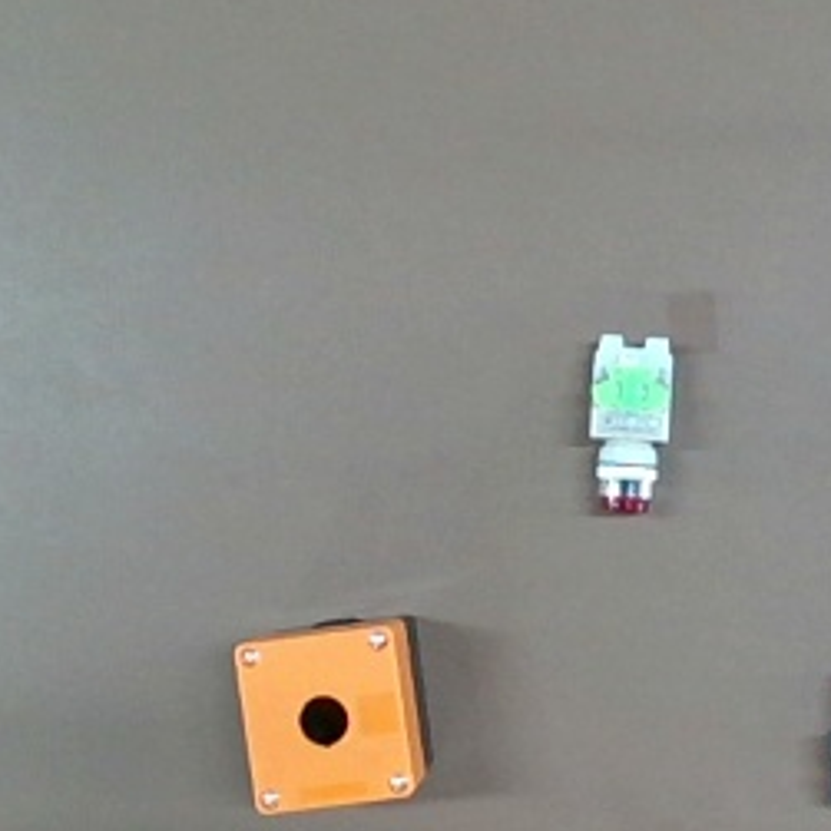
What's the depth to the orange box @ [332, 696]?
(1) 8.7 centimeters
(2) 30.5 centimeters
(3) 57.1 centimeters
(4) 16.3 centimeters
3
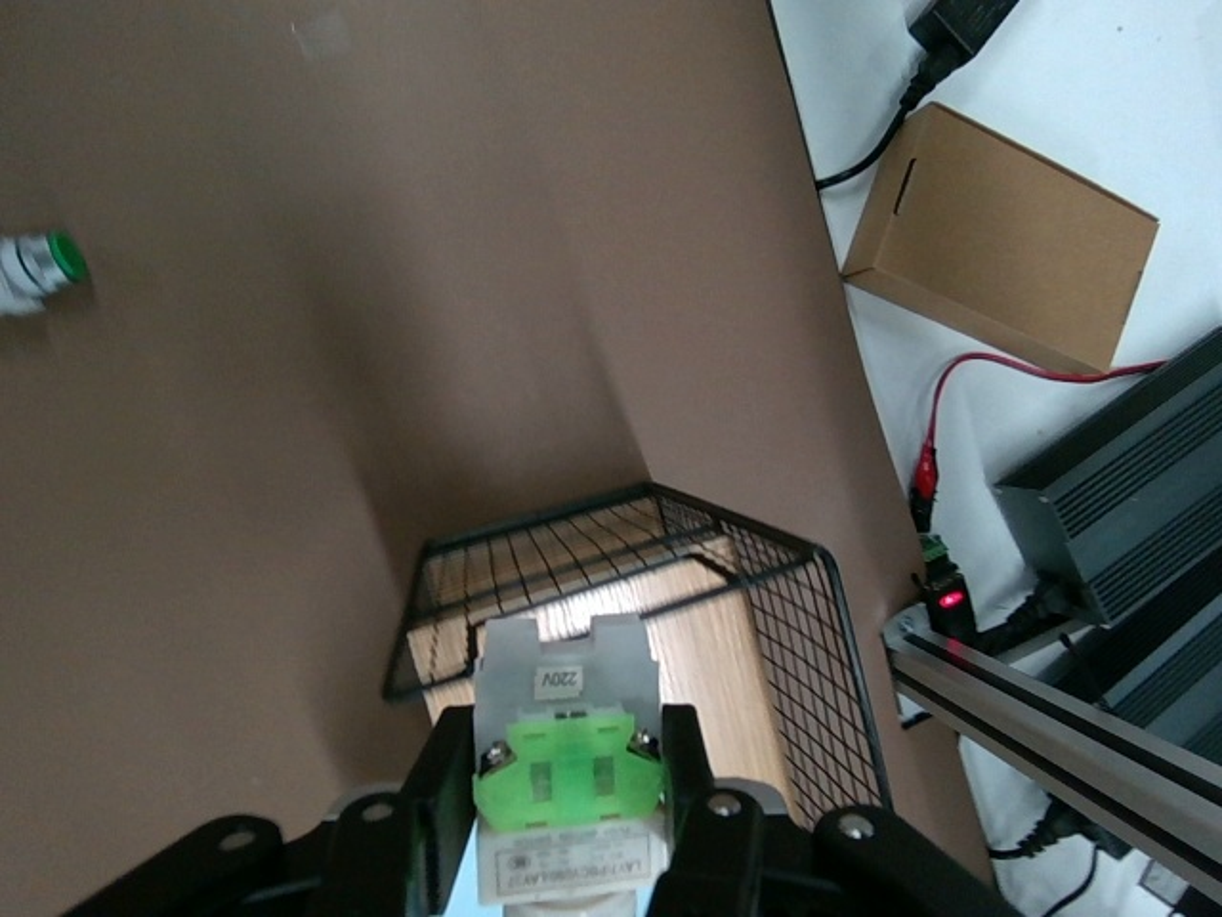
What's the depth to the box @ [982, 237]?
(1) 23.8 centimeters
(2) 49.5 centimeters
2
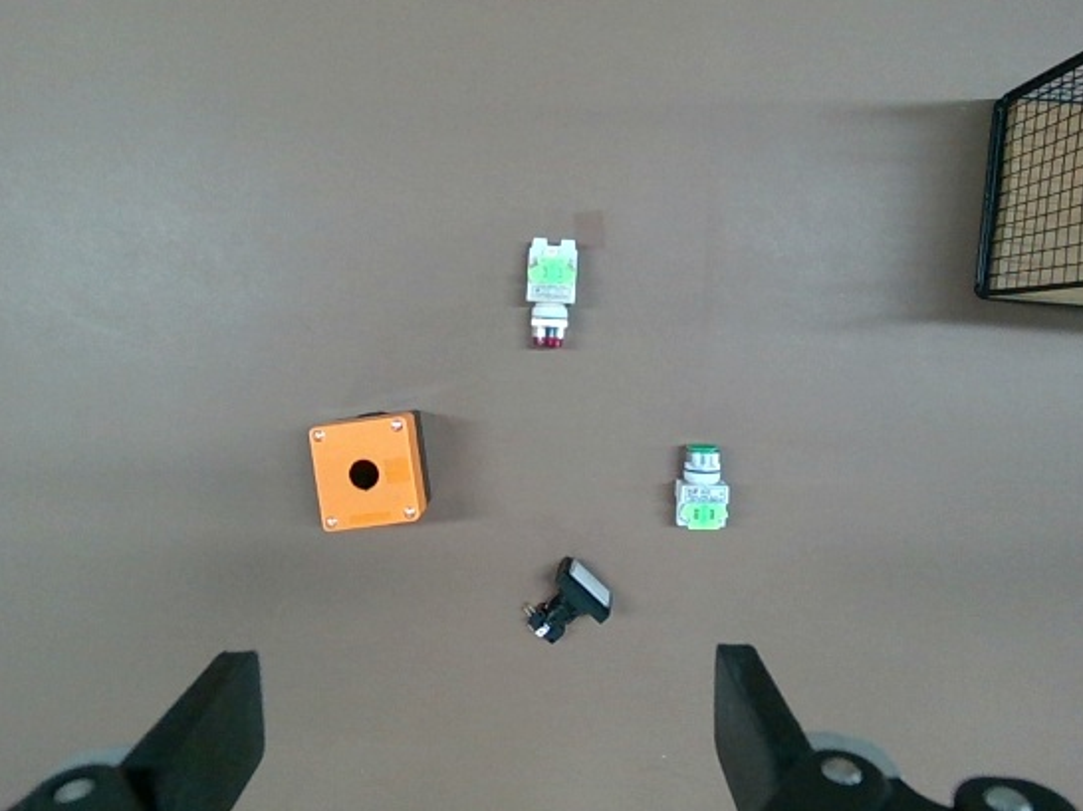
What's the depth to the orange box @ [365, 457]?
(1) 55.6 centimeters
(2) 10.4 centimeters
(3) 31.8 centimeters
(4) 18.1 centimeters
1
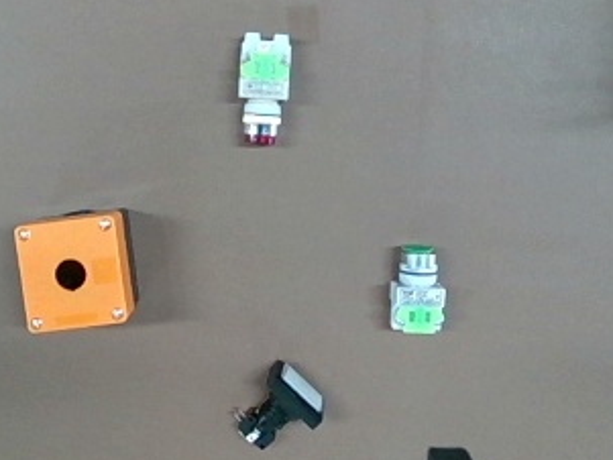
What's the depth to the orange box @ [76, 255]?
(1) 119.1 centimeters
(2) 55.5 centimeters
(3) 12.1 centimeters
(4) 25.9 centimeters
2
